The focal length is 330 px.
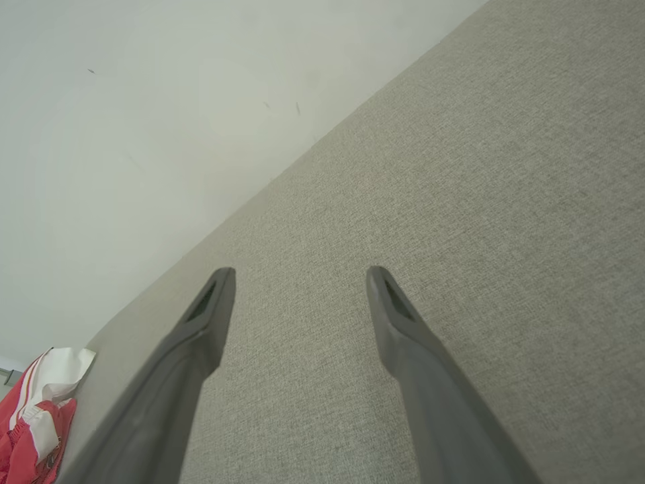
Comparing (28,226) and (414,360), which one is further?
(28,226)

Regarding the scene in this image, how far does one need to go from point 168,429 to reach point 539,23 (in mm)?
323

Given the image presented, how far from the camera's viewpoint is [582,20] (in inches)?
8.33

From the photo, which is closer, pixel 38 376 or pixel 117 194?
pixel 38 376

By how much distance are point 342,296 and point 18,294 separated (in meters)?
0.887

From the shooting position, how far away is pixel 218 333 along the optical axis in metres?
0.086

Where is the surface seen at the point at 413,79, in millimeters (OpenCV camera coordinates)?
(87, -156, 317)

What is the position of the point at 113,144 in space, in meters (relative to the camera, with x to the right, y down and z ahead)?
(-0.339, -0.159, 0.516)

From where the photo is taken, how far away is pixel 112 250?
2.167 ft

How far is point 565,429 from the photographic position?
0.117m

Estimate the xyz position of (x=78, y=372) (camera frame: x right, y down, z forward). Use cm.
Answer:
(-34.4, 18.4, 44.3)

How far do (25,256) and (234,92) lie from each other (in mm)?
572

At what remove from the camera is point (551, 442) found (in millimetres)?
118

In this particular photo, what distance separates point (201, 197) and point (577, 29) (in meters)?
0.554

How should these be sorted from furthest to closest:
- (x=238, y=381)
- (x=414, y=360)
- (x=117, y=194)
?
1. (x=117, y=194)
2. (x=238, y=381)
3. (x=414, y=360)

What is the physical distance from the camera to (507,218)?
0.167 meters

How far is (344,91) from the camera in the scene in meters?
0.505

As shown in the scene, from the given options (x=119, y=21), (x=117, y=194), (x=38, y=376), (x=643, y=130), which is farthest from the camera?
(x=117, y=194)

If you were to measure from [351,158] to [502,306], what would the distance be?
7.45 inches

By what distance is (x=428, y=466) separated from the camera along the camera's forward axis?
0.206ft

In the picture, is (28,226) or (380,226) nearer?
(380,226)

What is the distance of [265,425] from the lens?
7.58 inches

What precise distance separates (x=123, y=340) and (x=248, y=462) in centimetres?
31.7
